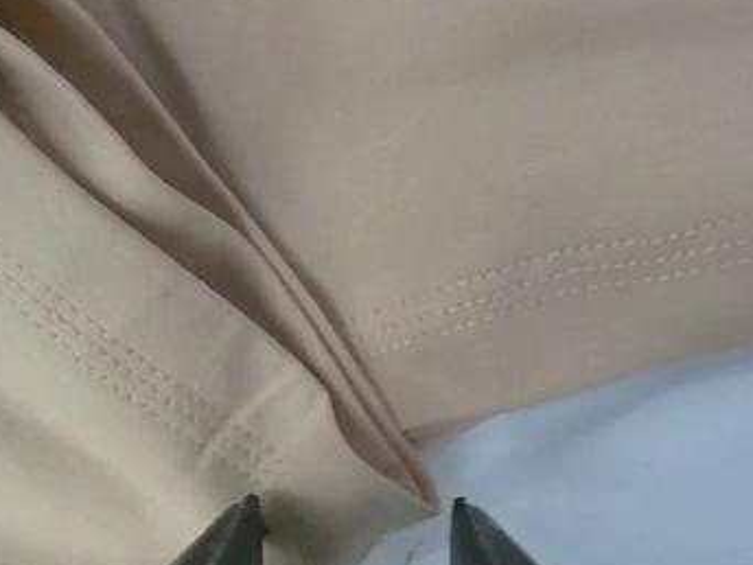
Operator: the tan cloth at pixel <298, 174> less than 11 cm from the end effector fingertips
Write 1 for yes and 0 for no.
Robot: 1
